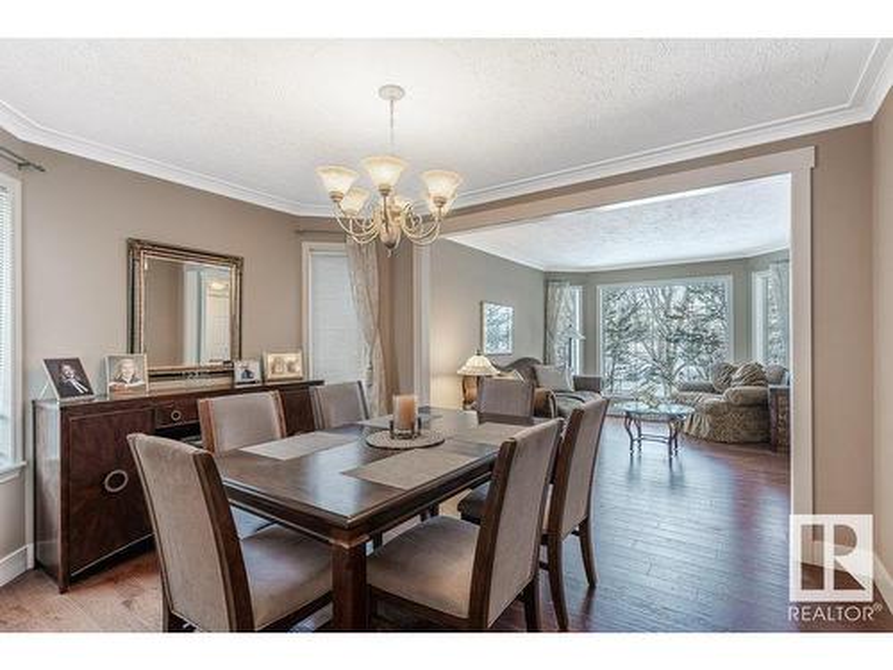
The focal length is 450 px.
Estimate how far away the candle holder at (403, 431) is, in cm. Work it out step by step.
Opposite edges: (388, 429), (422, 428)
Actual size ≈ 16.6 cm
Size in pixels = √((422 − 388)² + (429 − 428)²) = 34 px
Depth = focal length × actual size ÷ size in pixels = 450 × 16.6 ÷ 34 = 219.7 cm
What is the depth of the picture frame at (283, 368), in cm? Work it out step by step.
Opposite edges: (263, 366), (303, 366)
Actual size ≈ 32.9 cm
Size in pixels = 303 − 263 = 40 px
Depth = focal length × actual size ÷ size in pixels = 450 × 32.9 ÷ 40 = 370.1 cm
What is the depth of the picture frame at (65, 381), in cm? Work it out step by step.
Opposite edges: (43, 360), (93, 393)
Actual size ≈ 33.7 cm
Size in pixels = √((93 − 43)² + (393 − 360)²) = 60 px
Depth = focal length × actual size ÷ size in pixels = 450 × 33.7 ÷ 60 = 252.8 cm
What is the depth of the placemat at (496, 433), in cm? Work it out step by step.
Opposite edges: (454, 438), (529, 427)
Actual size ≈ 38.9 cm
Size in pixels = √((529 − 454)² + (438 − 427)²) = 76 px
Depth = focal length × actual size ÷ size in pixels = 450 × 38.9 ÷ 76 = 230.3 cm
